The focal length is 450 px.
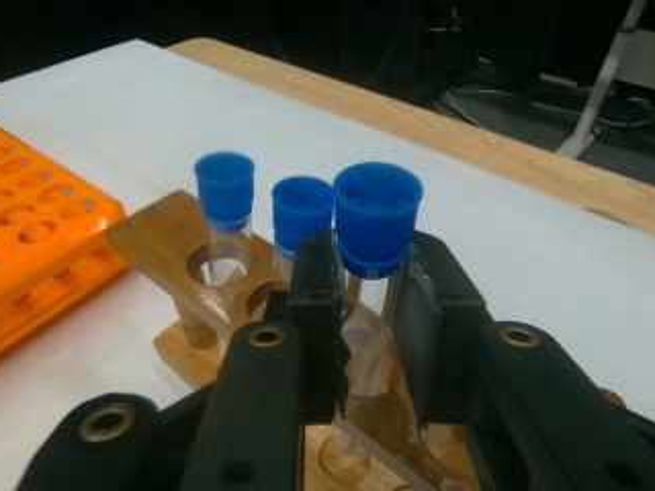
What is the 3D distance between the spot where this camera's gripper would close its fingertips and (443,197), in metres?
0.222

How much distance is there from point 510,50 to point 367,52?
0.593 m

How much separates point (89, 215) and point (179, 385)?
9.7 centimetres

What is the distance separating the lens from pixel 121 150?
0.362 m

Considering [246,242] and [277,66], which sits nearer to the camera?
[246,242]

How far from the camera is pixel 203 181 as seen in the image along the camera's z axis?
11.7 cm

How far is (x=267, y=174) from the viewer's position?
337 millimetres

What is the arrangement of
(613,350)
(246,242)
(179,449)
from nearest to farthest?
(179,449) < (246,242) < (613,350)

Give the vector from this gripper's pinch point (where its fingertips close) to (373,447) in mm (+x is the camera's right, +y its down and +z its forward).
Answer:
(2, 35, -22)

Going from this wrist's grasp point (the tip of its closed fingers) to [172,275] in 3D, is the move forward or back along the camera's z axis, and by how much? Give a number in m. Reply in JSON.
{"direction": "forward", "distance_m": 0.033}

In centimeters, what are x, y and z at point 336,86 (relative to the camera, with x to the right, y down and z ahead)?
(1.0, -17.8, 50.0)

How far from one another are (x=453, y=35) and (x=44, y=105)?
5.480 feet

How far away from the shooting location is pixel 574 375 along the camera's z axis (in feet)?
0.201

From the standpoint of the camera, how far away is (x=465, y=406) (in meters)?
0.079

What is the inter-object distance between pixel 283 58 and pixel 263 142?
136.8cm

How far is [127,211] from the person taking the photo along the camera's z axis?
0.305 meters

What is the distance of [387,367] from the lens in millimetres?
93

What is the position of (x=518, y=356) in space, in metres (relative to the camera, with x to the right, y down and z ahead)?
(0.028, 0.016, 0.065)

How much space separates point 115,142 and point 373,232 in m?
0.364

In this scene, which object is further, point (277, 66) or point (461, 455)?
point (277, 66)

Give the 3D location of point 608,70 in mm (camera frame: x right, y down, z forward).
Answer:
(869, -541, 1372)

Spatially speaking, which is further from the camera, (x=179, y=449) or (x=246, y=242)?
(x=246, y=242)

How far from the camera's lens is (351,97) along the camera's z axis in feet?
1.574

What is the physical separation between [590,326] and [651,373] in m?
0.033

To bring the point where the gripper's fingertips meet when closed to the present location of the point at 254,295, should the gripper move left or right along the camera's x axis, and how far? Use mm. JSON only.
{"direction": "left", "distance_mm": 31}

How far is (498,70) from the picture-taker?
1810 mm

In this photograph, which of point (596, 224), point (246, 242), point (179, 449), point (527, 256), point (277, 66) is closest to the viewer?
point (179, 449)
